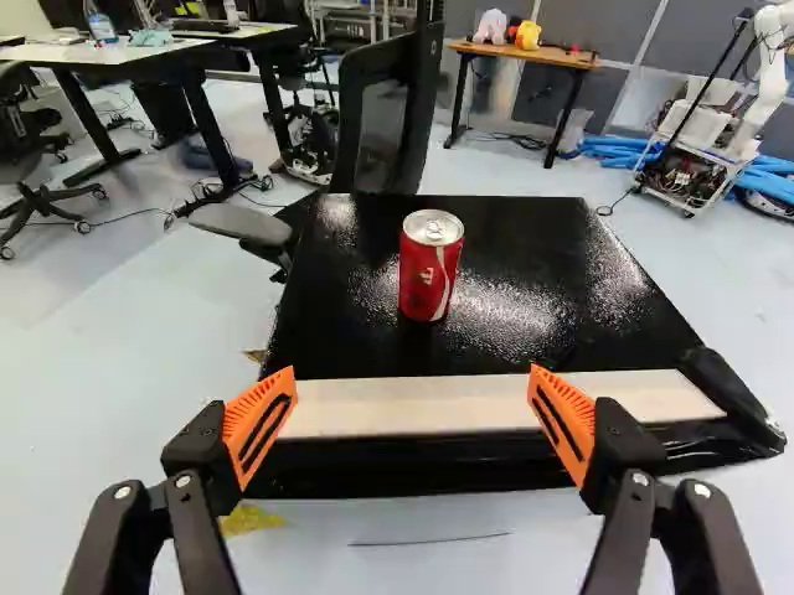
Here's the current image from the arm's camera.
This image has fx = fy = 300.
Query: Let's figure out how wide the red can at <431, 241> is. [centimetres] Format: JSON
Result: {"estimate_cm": 5.5}
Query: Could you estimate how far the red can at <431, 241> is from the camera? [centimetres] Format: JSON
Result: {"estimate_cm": 26.5}
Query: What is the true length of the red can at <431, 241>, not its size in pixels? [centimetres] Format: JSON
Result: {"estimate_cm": 11.9}
